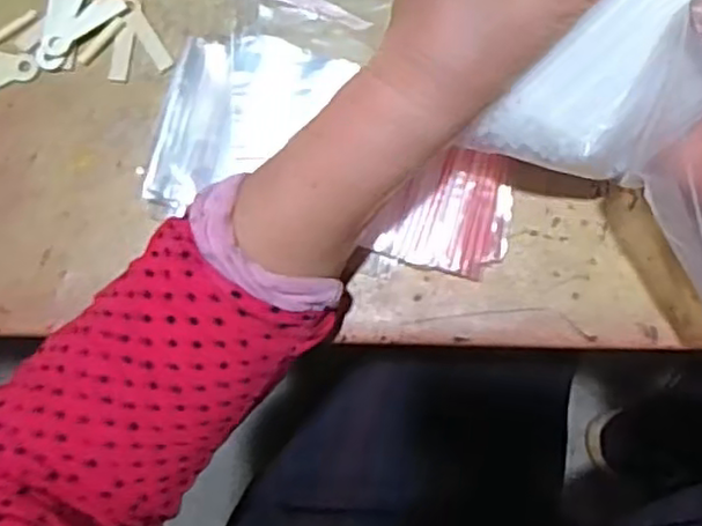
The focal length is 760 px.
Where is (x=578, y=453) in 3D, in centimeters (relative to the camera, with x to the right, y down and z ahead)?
(30.3, 24.1, 103.7)

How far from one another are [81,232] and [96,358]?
9.3 centimetres

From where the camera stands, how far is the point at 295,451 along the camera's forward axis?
1.788 feet

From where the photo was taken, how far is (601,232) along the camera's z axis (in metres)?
0.36

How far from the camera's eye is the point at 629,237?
0.36m

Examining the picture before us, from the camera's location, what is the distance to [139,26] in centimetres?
37.9

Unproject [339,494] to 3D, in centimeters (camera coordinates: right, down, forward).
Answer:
(-0.5, 14.0, 50.6)

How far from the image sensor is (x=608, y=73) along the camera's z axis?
28.7 cm

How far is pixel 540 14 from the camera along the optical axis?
27.4 cm

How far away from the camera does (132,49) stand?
0.38m

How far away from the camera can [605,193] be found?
1.199 feet

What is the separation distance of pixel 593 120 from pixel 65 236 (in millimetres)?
252

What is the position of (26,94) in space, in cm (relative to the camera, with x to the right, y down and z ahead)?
(-16.2, -8.7, 38.1)

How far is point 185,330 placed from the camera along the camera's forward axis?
30.2 cm
